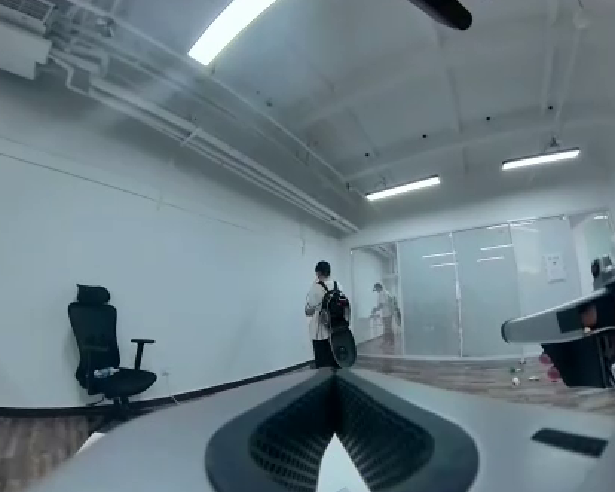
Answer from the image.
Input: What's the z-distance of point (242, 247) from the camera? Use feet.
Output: 9.6 ft
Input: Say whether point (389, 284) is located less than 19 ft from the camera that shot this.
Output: Yes
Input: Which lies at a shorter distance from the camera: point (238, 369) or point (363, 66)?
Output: Point (363, 66)
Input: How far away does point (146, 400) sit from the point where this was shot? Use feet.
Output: 5.4 ft
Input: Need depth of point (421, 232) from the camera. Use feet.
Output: 12.9 ft
